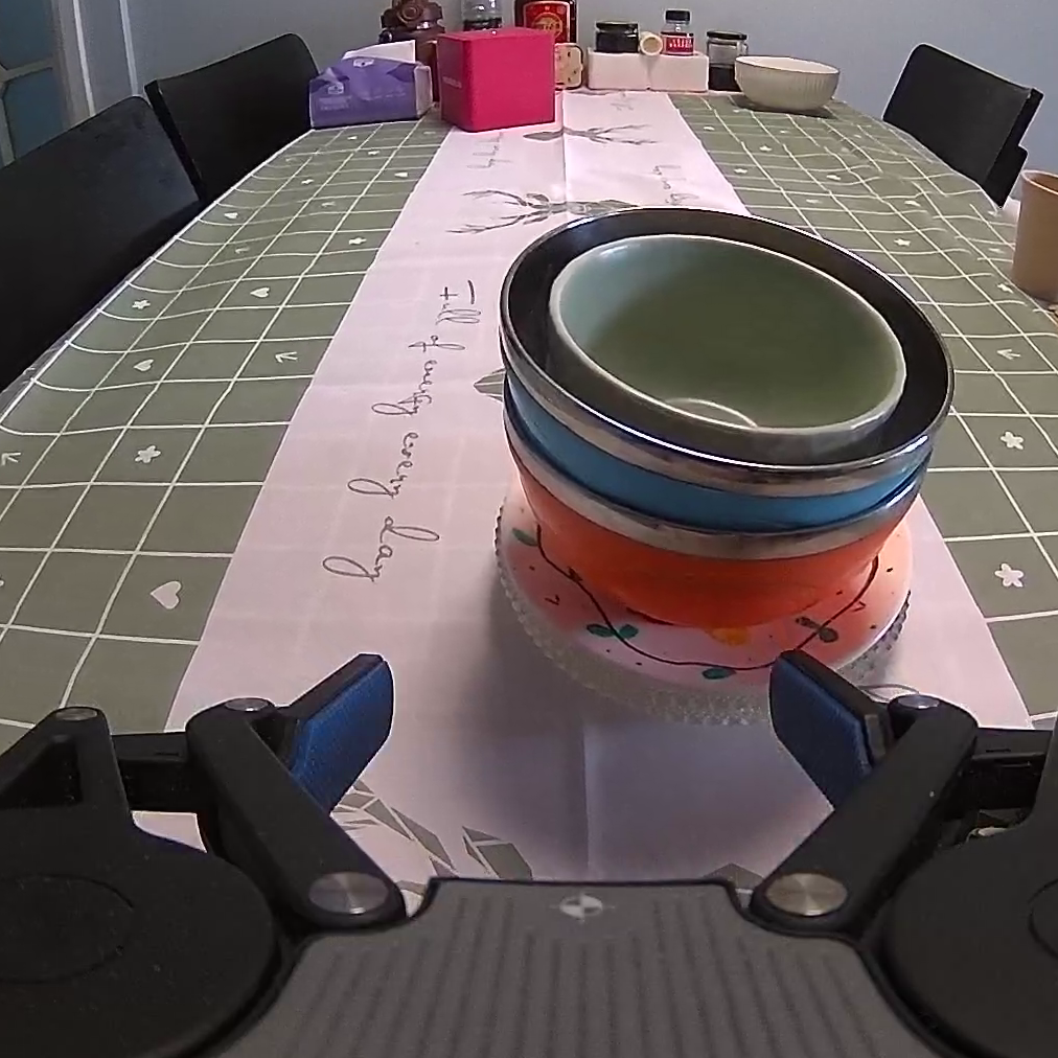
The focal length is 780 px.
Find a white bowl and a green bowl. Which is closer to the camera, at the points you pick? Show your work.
White bowl: at (776, 82), depth ≈ 93.0 cm
Green bowl: at (718, 346), depth ≈ 23.6 cm
Comparison: 23.6 < 93.0
Closer: green bowl
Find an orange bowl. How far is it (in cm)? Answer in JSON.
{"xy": [671, 587], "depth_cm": 21.0}
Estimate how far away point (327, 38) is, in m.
1.112
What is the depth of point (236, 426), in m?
0.373
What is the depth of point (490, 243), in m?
0.563
